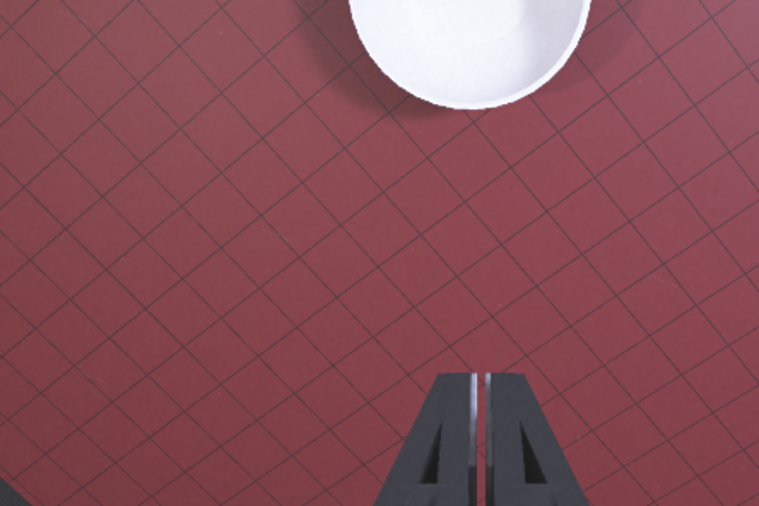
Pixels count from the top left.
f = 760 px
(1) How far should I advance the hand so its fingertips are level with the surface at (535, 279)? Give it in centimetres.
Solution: 31.0 cm.
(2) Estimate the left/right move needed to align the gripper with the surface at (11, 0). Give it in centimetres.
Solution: Left: 25.3 cm.
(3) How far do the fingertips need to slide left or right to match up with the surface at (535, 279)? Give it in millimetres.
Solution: Right: 32 mm.
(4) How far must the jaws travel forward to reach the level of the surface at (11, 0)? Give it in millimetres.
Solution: 332 mm.
